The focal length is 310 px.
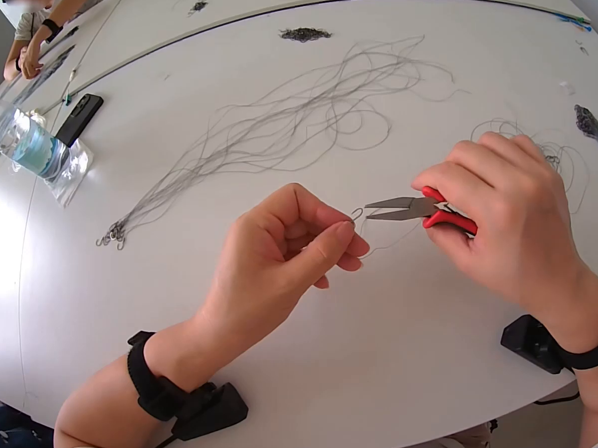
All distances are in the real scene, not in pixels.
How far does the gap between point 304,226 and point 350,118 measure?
0.163m

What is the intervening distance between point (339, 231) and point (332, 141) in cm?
15.0

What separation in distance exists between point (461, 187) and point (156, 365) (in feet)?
0.737

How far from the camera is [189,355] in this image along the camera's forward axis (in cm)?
17.7

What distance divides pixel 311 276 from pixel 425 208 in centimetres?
8.1

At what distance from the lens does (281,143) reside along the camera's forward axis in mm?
319

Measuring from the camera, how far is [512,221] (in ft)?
0.421

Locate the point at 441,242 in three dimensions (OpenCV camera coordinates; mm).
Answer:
(91, 12, 181)

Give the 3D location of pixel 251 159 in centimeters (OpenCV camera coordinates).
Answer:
(-5.1, -6.8, 31.8)

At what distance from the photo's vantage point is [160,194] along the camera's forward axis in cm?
32.4

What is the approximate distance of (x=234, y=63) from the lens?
382 mm

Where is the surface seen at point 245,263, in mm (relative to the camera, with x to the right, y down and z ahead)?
(-32, 23, 178)

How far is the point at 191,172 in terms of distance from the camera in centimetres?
32.6

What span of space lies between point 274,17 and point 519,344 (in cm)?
52.9

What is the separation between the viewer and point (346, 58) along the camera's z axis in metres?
0.353

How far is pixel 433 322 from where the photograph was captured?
0.228 m

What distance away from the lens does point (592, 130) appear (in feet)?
0.850

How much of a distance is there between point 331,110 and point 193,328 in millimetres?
261
